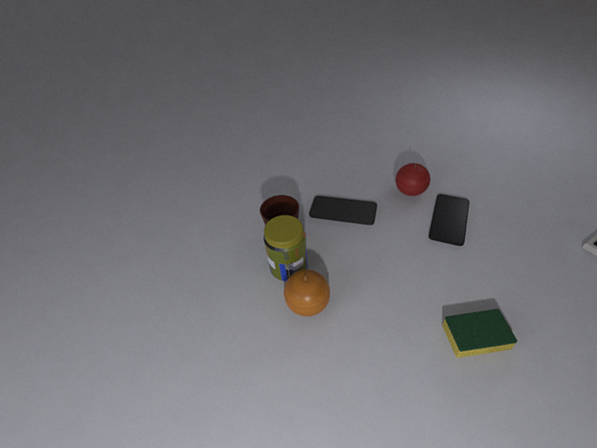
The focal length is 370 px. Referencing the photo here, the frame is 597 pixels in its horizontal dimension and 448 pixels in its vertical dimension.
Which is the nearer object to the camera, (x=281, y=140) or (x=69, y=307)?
(x=69, y=307)

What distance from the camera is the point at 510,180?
2.827 ft

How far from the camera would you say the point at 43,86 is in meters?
1.445

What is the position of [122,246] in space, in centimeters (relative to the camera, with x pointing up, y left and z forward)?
(-5.0, 38.6, 80.3)

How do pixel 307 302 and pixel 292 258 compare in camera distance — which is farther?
pixel 292 258

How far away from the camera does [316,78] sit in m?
1.313

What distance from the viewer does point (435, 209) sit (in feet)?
2.629

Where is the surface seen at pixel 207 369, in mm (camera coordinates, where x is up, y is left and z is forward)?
(-238, 149, 596)

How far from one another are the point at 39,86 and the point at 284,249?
1.407 meters

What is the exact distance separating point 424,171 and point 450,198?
0.290ft

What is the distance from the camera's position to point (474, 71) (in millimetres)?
1264

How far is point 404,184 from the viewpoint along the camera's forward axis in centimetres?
81.2

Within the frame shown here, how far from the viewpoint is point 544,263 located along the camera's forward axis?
2.272 ft

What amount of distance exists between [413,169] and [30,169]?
1046mm

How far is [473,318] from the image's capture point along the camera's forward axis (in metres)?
0.593

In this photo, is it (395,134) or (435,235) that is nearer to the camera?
(435,235)

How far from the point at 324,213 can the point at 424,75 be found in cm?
76.5
